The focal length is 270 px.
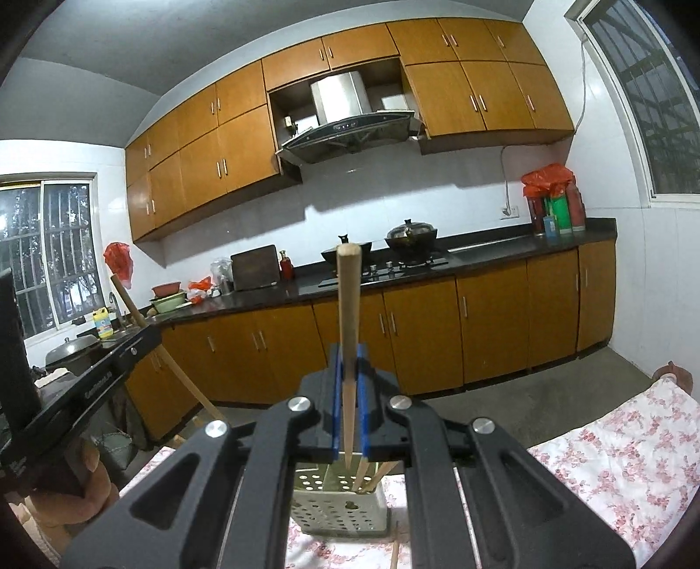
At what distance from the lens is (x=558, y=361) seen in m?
1.28

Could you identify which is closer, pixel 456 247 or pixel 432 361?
pixel 432 361

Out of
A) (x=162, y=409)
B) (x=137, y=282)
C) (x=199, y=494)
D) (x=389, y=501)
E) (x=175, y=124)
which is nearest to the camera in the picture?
(x=199, y=494)

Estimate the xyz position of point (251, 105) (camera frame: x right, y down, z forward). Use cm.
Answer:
(-65.7, -122.3, 144.6)

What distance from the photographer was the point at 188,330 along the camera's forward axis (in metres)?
1.65

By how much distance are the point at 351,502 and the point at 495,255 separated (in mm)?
1382

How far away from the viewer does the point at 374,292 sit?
53.93 inches

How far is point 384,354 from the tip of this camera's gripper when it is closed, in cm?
135.9

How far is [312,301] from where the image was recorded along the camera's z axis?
1438 millimetres

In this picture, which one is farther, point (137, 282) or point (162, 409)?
point (137, 282)

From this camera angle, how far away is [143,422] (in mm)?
1200

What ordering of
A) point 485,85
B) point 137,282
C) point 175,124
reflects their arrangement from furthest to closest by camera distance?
point 137,282, point 175,124, point 485,85

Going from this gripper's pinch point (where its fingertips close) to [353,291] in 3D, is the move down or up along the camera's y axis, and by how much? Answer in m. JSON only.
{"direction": "up", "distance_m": 0.035}

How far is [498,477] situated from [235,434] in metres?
0.07

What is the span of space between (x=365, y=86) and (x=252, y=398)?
7.914 feet

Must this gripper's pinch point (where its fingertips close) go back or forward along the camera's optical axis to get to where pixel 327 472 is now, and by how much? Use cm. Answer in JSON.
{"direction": "forward", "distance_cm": 14.9}

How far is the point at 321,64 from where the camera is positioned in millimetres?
1319

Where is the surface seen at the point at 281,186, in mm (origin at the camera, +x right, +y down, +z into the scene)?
(-488, -722, 1834)

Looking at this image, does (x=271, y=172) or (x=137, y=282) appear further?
(x=137, y=282)

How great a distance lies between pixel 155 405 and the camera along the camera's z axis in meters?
1.34

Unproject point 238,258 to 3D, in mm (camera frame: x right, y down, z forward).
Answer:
(-885, -218, 2041)

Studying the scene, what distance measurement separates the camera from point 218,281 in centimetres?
204.3

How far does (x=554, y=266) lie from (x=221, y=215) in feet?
8.04

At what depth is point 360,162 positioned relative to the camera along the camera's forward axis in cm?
178.7

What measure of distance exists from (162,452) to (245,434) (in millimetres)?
684

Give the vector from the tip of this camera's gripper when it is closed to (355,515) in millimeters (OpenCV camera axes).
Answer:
(8, 240, 107)

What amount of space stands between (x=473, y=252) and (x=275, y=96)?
1684mm
